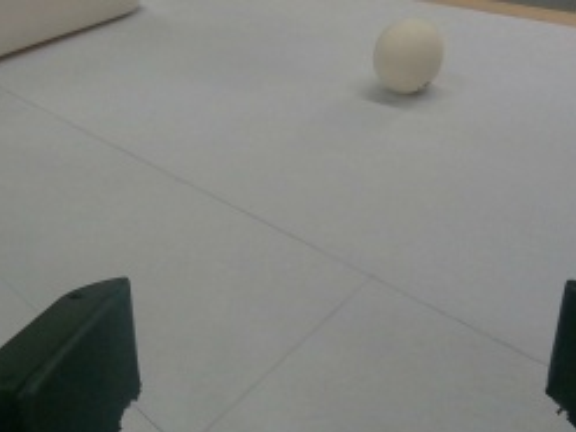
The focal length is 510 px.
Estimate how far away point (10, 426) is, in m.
0.06
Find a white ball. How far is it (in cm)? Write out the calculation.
Position in the image: (411, 43)
Edge pixels: (374, 56), (441, 56)
Size in the image = 441 - 374 = 67 px
Actual size ≈ 3.7 cm
Depth = focal length · actual size / size in the image = 510 · 3.7 / 67 = 28.2 cm
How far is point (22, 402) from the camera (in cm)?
6.4
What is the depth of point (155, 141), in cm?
28.2
